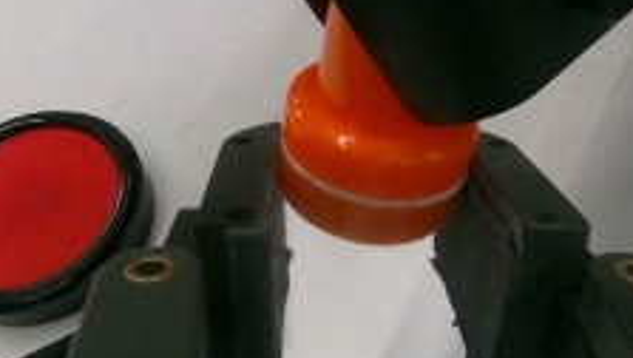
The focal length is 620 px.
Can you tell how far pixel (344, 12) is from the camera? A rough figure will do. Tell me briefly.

Seen from the camera, pixel (344, 12) lies at a depth of 6 cm.

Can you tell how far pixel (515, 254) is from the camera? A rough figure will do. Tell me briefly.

Seen from the camera, pixel (515, 254) lies at a depth of 8 cm.

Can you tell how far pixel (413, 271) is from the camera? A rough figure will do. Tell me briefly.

Seen from the camera, pixel (413, 271) lies at a depth of 17 cm.

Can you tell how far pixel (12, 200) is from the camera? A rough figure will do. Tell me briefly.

Seen from the camera, pixel (12, 200) lies at a depth of 18 cm.

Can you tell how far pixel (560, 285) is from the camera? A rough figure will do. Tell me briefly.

Seen from the camera, pixel (560, 285) lies at a depth of 8 cm.

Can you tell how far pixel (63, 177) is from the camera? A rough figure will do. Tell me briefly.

Seen from the camera, pixel (63, 177) lies at a depth of 19 cm.

